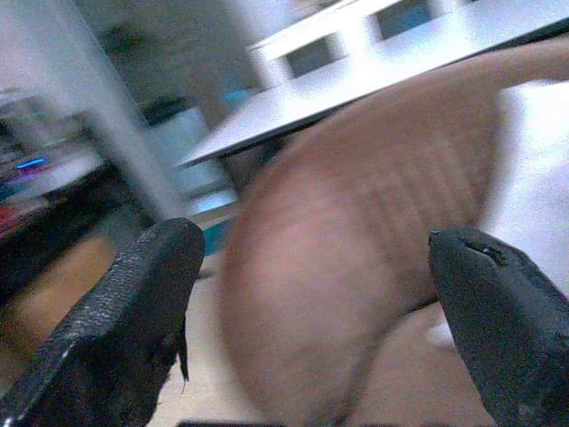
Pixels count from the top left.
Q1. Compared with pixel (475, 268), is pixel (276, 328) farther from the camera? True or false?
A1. True.

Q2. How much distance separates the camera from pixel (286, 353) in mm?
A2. 500

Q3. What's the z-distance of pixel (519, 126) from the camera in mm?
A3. 530

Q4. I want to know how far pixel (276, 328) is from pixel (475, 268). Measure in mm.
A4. 458

